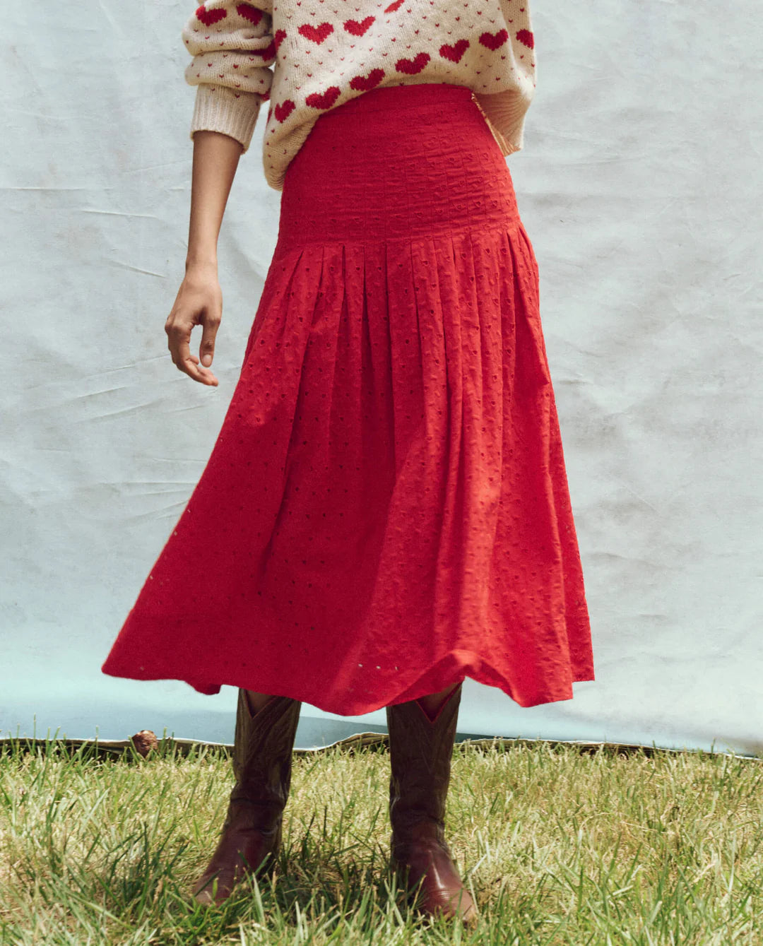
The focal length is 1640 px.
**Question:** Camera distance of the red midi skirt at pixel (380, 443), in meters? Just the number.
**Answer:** 2.12

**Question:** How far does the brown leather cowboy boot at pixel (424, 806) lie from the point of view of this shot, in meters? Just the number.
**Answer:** 2.18

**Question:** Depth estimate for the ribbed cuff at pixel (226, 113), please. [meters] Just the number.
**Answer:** 2.20

